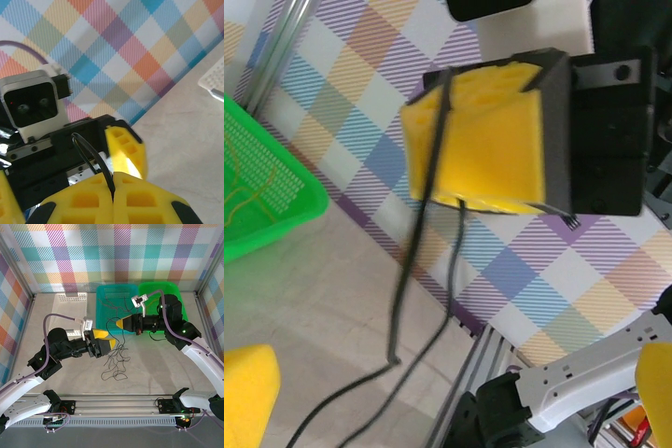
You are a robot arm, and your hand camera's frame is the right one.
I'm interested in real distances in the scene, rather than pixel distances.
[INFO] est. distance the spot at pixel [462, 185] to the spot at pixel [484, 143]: 1.3 cm
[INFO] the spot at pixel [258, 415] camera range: 8.5 cm
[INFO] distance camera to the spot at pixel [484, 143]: 10.2 cm
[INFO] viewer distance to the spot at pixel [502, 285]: 77.6 cm
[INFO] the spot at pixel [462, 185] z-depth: 10.3 cm
